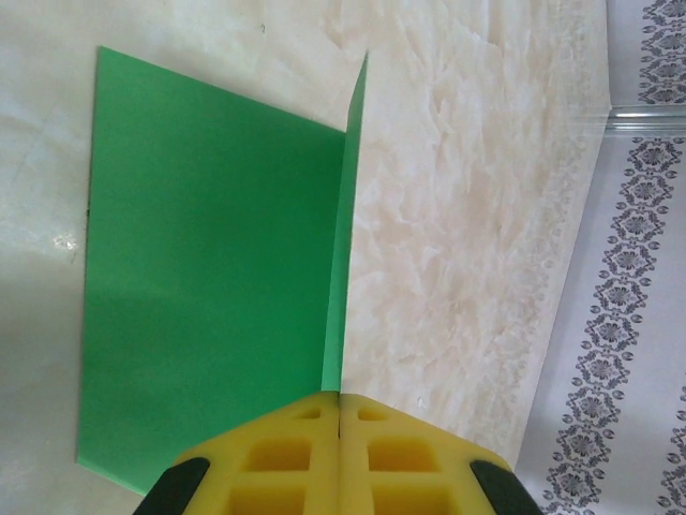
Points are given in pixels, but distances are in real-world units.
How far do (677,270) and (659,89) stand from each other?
0.912ft

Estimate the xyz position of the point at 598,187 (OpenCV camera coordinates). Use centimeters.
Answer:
(45.2, -12.7, 71.9)

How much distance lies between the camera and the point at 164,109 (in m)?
0.105

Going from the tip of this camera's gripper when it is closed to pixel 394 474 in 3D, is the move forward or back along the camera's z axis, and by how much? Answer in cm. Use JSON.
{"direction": "back", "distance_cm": 3.3}

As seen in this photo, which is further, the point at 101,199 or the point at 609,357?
the point at 609,357

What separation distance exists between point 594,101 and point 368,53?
0.541 meters

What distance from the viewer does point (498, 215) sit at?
33.2cm

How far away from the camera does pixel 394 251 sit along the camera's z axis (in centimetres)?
21.3

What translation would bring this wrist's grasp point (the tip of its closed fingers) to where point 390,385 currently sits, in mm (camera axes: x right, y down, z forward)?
(30, 36, 145)

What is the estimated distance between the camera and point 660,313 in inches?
24.56

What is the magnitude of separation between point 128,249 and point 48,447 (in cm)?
5.1

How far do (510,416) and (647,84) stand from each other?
0.542 metres

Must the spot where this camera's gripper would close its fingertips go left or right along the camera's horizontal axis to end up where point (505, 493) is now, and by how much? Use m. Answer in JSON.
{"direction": "right", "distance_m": 0.022}

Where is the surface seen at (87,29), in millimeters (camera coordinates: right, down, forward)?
(-54, -50, 90)

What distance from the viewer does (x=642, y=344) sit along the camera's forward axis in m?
0.626

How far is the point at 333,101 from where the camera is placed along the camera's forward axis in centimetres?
15.6

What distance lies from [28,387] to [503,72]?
1.001 feet

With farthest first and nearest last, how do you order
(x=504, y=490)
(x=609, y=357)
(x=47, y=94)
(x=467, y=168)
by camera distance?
(x=609, y=357) > (x=467, y=168) > (x=47, y=94) > (x=504, y=490)

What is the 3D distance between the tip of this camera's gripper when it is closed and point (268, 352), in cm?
5.3

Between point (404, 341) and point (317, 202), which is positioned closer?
point (317, 202)

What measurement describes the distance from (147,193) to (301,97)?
0.065 m

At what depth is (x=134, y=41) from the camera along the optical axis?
98 millimetres

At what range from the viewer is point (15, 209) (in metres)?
0.086

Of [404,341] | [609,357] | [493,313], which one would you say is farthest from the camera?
[609,357]

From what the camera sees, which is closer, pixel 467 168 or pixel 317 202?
pixel 317 202

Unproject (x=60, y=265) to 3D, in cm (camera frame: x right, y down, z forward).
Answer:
(-6.2, 0.1, 9.4)

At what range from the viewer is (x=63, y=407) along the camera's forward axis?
0.101 metres
